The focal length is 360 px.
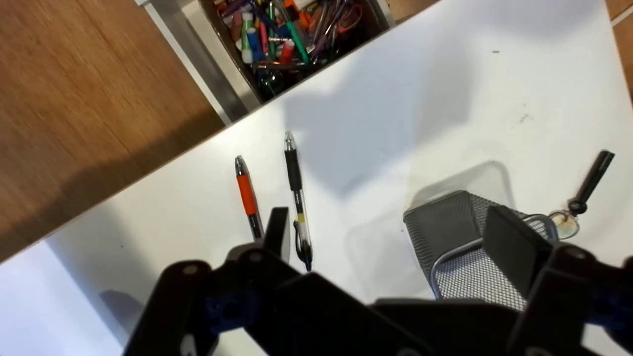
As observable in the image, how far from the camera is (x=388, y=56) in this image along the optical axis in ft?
1.03

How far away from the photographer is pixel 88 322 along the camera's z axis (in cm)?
36.0

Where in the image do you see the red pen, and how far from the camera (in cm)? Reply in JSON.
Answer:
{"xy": [248, 196], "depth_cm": 32.7}

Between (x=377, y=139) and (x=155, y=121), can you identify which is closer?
(x=377, y=139)

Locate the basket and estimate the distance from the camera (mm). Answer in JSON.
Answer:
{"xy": [442, 221], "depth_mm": 344}

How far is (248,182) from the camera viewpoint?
12.82 inches

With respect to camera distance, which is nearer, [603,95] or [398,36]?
[398,36]

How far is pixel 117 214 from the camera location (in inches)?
13.13

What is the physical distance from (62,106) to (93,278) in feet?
2.74

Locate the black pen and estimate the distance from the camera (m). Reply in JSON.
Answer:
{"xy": [298, 201], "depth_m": 0.341}

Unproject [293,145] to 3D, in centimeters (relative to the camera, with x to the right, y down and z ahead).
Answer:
(-2.3, -3.1, 32.6)

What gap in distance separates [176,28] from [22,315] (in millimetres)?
444

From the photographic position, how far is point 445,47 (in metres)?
0.32

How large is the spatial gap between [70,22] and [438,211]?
102.9cm

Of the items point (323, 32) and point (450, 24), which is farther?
point (323, 32)

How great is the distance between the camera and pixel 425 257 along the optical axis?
0.33 m

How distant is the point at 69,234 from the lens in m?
0.34

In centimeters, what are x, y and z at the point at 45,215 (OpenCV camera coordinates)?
(-79.7, 10.4, 106.1)

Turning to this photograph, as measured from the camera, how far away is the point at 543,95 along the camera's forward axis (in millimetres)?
340

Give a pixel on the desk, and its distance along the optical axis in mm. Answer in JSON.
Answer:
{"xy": [559, 88], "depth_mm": 340}

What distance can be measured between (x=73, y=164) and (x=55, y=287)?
0.82 m
